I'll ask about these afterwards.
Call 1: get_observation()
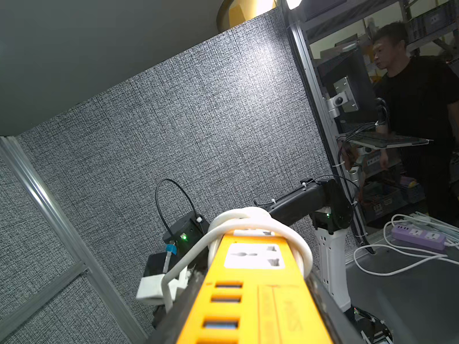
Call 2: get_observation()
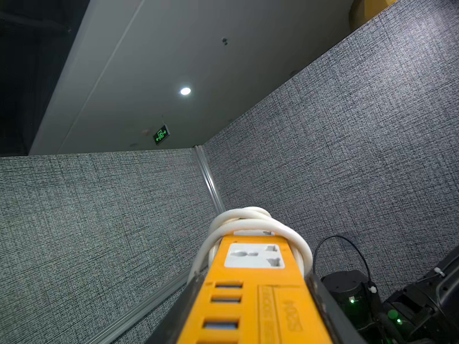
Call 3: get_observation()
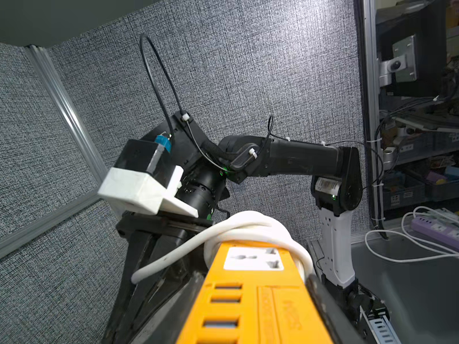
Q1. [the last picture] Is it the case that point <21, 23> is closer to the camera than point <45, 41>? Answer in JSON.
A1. {"answer": true}

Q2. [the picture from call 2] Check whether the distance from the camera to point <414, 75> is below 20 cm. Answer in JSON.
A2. {"answer": false}

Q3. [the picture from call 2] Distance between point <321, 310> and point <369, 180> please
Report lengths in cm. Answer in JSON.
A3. {"answer_cm": 68.1}

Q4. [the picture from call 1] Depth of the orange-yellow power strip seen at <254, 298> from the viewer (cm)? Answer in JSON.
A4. {"answer_cm": 6.6}

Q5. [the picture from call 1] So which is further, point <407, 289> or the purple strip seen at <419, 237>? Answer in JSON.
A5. {"answer": "purple strip seen at <419, 237>"}

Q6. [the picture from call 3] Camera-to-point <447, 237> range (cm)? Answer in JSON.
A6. {"answer_cm": 57.3}

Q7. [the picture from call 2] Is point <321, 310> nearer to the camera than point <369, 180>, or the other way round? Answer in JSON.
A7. {"answer": "point <321, 310>"}

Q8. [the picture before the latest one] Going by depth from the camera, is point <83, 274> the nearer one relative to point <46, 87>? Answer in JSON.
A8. {"answer": true}

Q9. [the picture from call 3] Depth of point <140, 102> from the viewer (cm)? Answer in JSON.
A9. {"answer_cm": 71.9}

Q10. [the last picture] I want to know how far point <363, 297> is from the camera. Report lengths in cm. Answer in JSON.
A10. {"answer_cm": 49.7}

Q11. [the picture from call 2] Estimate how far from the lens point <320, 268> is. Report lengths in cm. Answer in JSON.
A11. {"answer_cm": 70.7}

